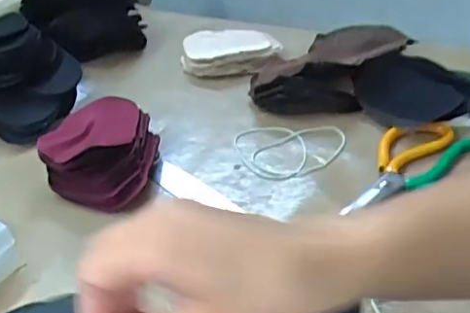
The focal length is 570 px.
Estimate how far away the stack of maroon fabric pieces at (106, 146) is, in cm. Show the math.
Edge pixels: (36, 144), (159, 144)
Physical size ≈ 11.4 cm
Size in pixels = 159 − 36 = 123 px
Distance from the camera = focal length × physical size ÷ size in pixels = 570 × 11.4 ÷ 123 = 52.8 cm
